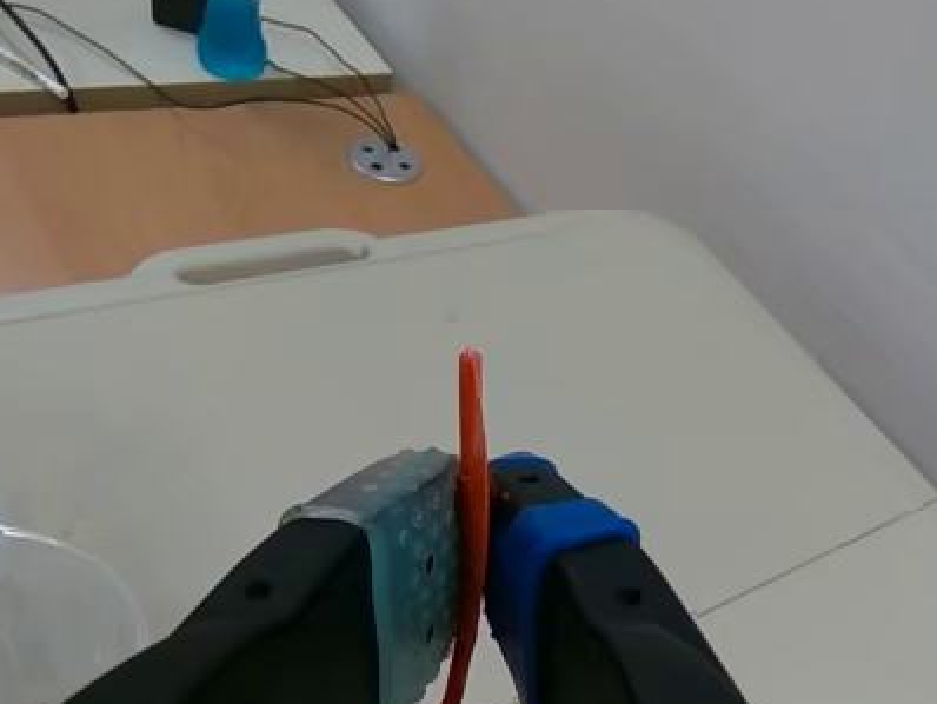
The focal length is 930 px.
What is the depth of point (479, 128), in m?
0.971
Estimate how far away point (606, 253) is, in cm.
56.1
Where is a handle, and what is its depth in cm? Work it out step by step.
Position in the image: (250, 260)
Opposite edges: (133, 276), (373, 242)
Apparent size = √((373 - 133)² + (276 - 242)²) = 242 px
Physical size ≈ 12.7 cm
Depth = focal length · physical size / apparent size = 930 · 12.7 / 242 = 48.8 cm
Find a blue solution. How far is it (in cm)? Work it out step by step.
Position in the image: (229, 43)
Opposite edges: (198, 30), (260, 30)
Apparent size = 260 - 198 = 62 px
Physical size ≈ 6.1 cm
Depth = focal length · physical size / apparent size = 930 · 6.1 / 62 = 91.5 cm
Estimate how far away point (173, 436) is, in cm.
39.2
